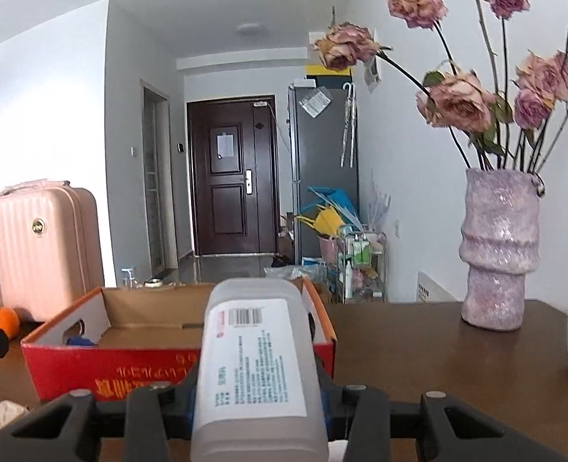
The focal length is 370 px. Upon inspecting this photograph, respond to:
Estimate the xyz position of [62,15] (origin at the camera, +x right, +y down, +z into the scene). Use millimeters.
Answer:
(-1889, -2027, 2419)

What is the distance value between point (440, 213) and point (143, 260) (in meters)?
2.855

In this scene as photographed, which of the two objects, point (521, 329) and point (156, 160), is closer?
point (521, 329)

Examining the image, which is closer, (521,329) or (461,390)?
(461,390)

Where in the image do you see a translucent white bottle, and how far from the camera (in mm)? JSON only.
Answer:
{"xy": [257, 372], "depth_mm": 97}

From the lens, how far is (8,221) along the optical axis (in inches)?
19.43

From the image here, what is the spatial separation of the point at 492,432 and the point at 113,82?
128.79 inches

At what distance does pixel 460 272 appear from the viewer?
110.2 cm

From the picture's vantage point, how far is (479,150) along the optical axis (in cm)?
46.2

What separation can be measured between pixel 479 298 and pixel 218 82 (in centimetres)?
472.1

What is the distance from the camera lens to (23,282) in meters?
0.509

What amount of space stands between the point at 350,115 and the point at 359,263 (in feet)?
4.996

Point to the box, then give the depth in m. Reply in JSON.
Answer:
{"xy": [139, 367], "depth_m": 0.307}

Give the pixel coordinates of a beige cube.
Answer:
[4, 416]

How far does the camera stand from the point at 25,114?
8.344 ft

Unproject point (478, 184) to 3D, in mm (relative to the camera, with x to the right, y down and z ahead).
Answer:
(285, -77, 484)

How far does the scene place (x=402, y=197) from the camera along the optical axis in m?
1.779

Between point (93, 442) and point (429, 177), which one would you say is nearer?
point (93, 442)

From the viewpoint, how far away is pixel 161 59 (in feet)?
12.492

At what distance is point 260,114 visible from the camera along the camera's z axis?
15.314 ft
